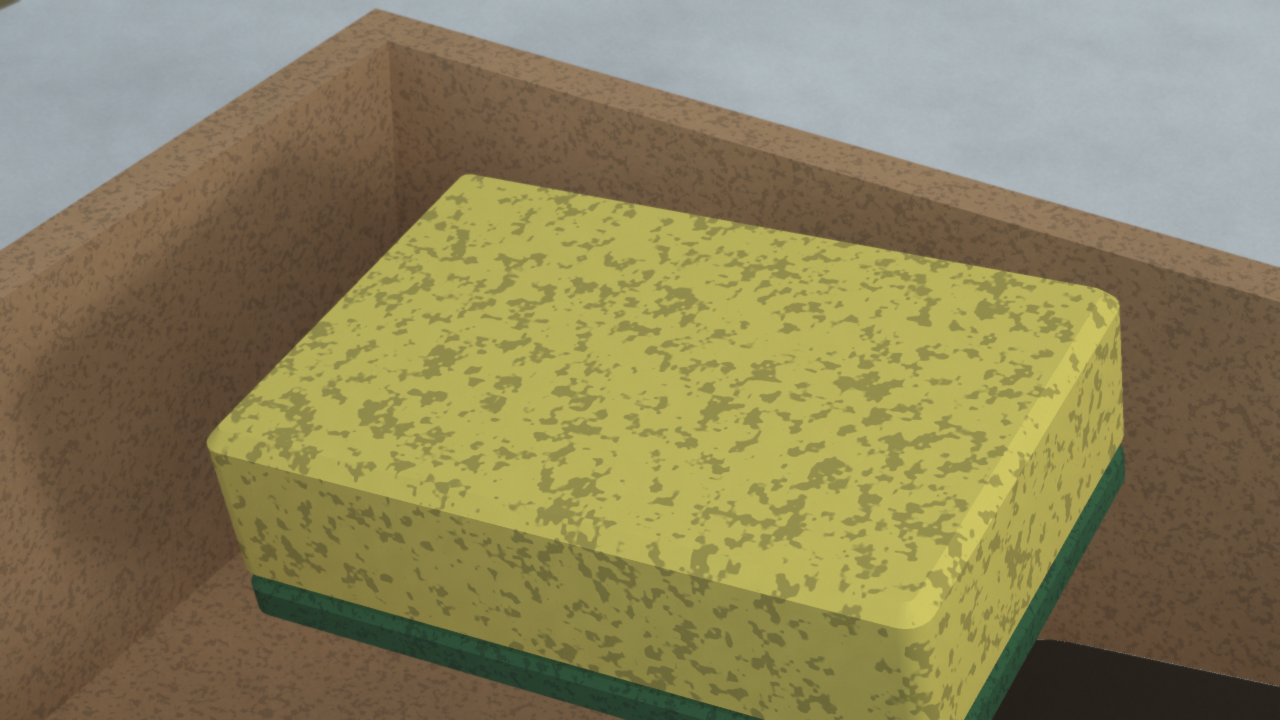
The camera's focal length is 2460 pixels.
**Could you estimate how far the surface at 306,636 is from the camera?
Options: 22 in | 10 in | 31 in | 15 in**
15 in

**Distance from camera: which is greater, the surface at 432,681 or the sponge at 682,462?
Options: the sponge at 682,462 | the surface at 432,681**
the surface at 432,681

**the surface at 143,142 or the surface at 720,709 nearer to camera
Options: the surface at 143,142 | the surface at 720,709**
the surface at 720,709

